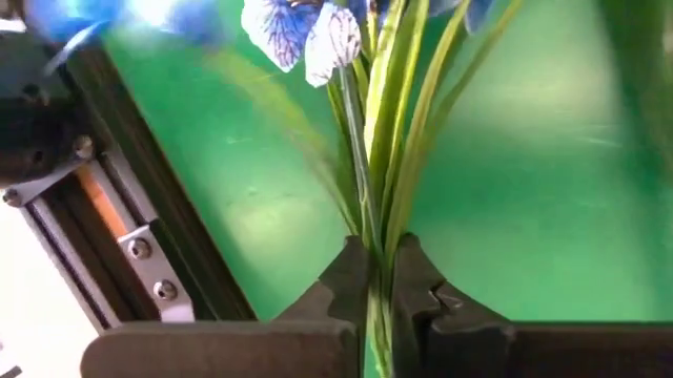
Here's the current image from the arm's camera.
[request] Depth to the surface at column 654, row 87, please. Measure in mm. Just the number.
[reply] 100
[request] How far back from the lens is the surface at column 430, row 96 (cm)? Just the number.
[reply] 11.1
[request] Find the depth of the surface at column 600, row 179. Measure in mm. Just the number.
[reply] 110
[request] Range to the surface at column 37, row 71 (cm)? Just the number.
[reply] 11.6
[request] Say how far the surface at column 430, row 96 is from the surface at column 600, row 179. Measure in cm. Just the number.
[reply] 6.2
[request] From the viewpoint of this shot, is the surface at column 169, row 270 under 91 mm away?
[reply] Nope.
